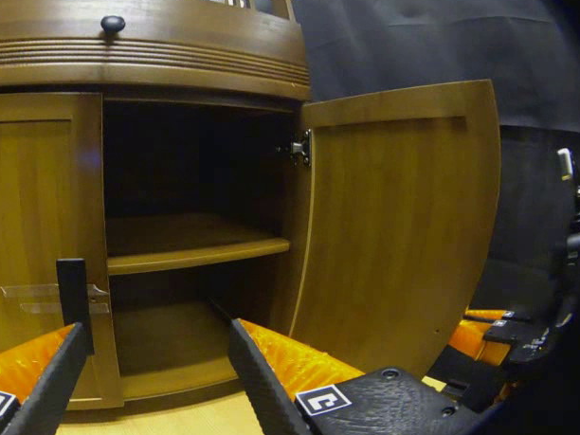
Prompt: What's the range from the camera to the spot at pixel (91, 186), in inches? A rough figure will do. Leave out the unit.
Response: 10

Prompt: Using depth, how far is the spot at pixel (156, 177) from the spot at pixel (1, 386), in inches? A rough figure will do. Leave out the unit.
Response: 23

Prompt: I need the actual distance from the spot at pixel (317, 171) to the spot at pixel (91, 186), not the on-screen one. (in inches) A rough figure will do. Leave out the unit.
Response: 11

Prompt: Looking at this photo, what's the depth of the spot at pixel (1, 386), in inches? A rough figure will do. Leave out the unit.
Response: 2

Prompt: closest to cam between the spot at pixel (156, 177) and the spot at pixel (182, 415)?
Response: spot at pixel (182, 415)

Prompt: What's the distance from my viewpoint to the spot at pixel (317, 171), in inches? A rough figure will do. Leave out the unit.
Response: 16

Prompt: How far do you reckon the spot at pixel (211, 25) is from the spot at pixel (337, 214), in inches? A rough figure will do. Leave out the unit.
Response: 12

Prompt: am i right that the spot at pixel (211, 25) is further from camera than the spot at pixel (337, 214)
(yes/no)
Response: no

